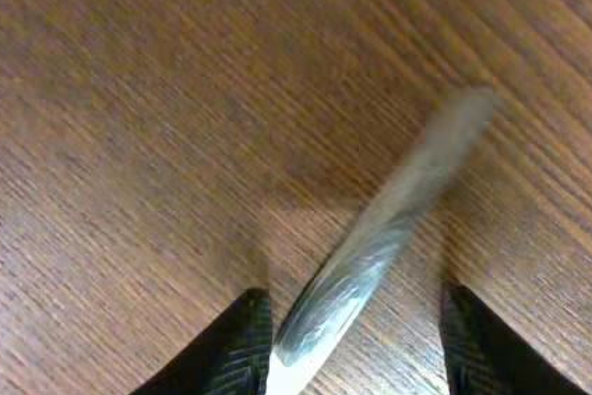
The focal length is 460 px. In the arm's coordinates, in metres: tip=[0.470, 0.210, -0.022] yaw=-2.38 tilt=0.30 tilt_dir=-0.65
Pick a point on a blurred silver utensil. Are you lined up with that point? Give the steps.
Blurred silver utensil: pixel (401, 197)
Spot straight below the gripper: (356, 310)
Error right in the picture ≈ 0.009 m
Error up in the picture ≈ 0.028 m
Picture right, in the arm's axes = (cos(yaw), sin(yaw)) = (cos(-2.38), sin(-2.38)) = (-0.724, -0.690)
Picture up, in the arm's axes = (-sin(yaw), cos(yaw)) = (0.690, -0.724)
Move = error right × picture right + error up × picture up = 0.009 × (-0.724, -0.690) + 0.028 × (0.690, -0.724) = (0.013, -0.026) m
Target = tip + move = (0.470, 0.210) + (0.013, -0.026) = (0.483, 0.184) m
Length of the move = √(0.013² + (-0.026)²) = 0.029 m
Lined up (within 0.02 m)? 0.029 ≥ 0.02, so no
